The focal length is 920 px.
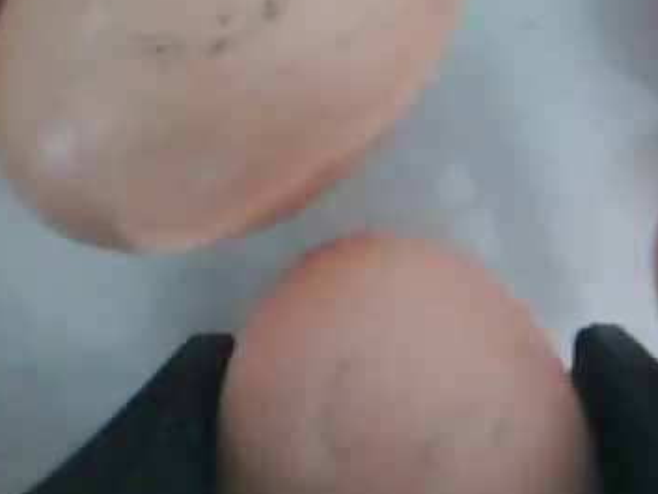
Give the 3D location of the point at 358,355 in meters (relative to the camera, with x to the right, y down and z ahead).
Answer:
(0.003, 0.011, 0.092)

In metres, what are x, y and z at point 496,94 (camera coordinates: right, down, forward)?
(0.024, -0.022, 0.129)

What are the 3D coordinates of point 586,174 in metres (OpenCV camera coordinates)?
(0.037, -0.010, 0.131)

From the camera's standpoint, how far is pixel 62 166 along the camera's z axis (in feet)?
0.29

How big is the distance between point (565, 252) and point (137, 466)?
0.234 feet

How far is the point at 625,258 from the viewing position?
133 millimetres

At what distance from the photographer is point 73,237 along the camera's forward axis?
0.323 ft

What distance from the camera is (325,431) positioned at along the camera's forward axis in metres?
0.09

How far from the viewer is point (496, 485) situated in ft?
0.29

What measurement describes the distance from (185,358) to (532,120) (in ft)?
0.19

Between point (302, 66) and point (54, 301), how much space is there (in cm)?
6.9

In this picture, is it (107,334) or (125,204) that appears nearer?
(125,204)

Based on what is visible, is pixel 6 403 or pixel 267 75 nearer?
pixel 267 75

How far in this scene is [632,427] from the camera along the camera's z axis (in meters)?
0.09

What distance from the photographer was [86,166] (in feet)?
0.29

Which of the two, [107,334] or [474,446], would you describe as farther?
[107,334]

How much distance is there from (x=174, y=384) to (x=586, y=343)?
4.8 centimetres

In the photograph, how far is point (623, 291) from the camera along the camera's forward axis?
13.4 cm

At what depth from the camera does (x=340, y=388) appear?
0.298 ft

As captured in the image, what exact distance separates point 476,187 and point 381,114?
45 millimetres
